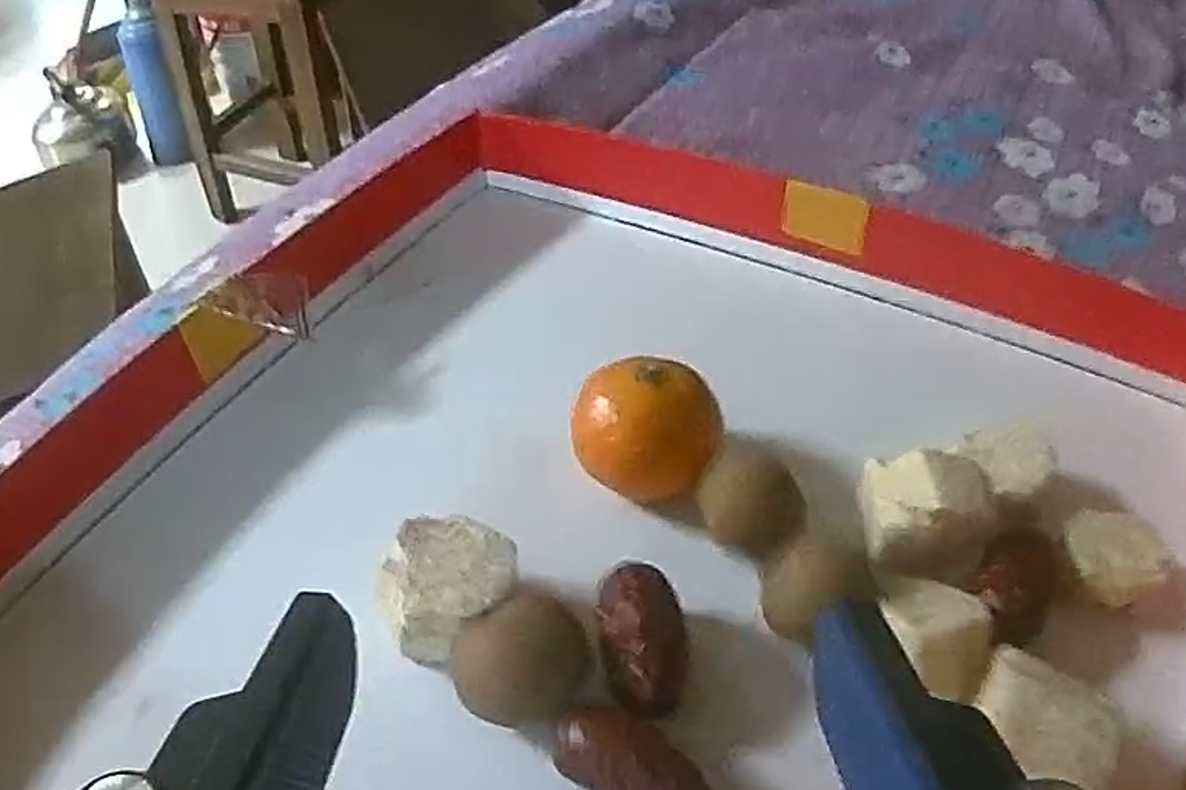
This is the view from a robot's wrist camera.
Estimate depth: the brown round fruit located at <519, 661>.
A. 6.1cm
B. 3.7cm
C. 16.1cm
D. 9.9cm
C

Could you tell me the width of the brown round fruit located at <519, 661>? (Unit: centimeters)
2.5cm

